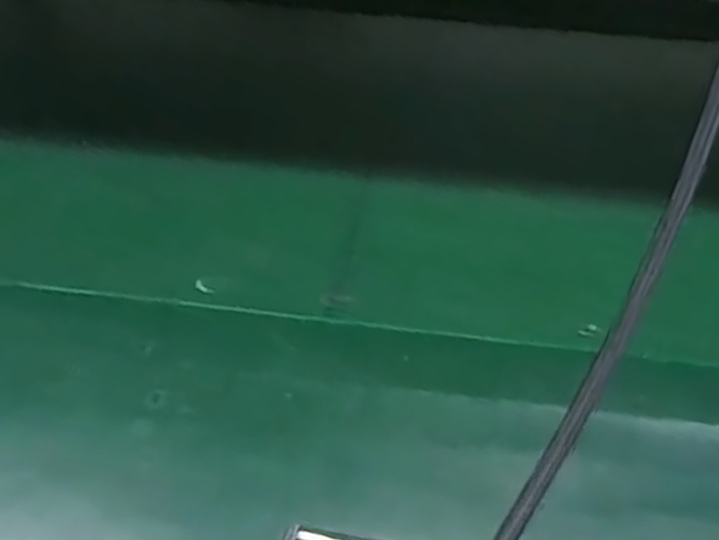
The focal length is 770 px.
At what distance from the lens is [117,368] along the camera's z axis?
50.8 centimetres

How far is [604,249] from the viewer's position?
1.711ft

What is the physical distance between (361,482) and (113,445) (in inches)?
5.83

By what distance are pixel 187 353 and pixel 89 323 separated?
0.230 feet

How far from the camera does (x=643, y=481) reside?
41.9cm

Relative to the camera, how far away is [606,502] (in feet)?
1.37

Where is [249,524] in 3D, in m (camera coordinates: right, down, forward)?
(-0.057, 0.140, 0.448)

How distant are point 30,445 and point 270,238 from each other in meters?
0.24

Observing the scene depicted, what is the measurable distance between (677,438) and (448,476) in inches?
5.29

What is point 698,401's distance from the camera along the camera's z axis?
440mm

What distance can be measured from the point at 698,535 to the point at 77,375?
1.240 ft

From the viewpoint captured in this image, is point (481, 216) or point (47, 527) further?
point (481, 216)

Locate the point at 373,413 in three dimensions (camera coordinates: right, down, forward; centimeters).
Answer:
(1.1, 8.5, 46.7)

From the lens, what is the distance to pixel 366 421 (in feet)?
1.53

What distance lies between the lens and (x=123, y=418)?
19.42 inches

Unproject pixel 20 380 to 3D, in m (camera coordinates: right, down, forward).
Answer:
(-0.202, 0.066, 0.517)

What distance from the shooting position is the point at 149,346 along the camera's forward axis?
1.672 feet

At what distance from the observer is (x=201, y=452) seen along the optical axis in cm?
47.6

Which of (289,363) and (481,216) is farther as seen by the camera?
(481,216)

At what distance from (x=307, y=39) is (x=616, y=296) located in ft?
1.88
